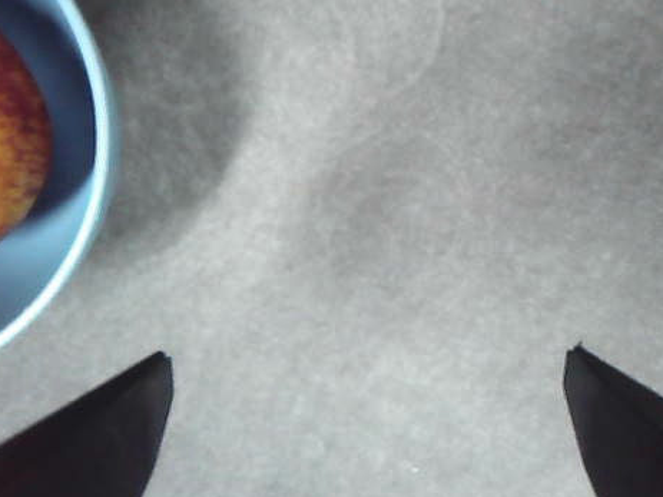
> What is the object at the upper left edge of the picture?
It looks like part of a light blue bowl, cut off by the edge of the picture.
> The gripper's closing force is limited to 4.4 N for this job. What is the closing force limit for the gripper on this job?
The closing force limit is 4.4 N.
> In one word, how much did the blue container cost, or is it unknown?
Unknown
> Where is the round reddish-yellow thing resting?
It is inside the blue bowl.
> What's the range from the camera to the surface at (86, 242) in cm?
15.8 cm.
